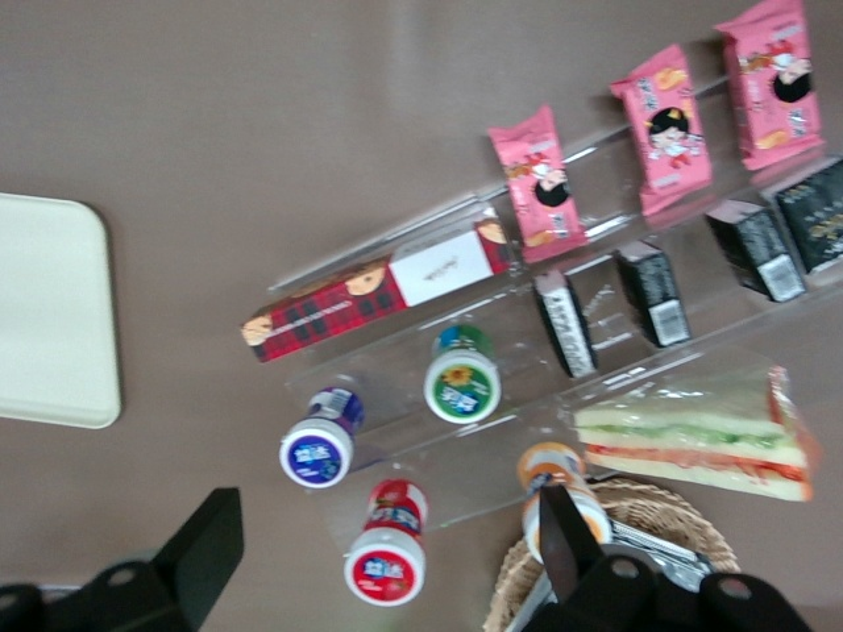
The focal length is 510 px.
(1) What direction, left or right, puts the gripper in line with the sandwich located at 698,435? Tell me briefly.
Solution: Right, no doubt.
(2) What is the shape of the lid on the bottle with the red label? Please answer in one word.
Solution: Round
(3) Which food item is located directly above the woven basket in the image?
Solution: A wrapped sandwich is located directly above the woven basket.
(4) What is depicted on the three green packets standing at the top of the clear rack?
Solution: The packets are pink, not green; they depict a cartoon figure with black hair.
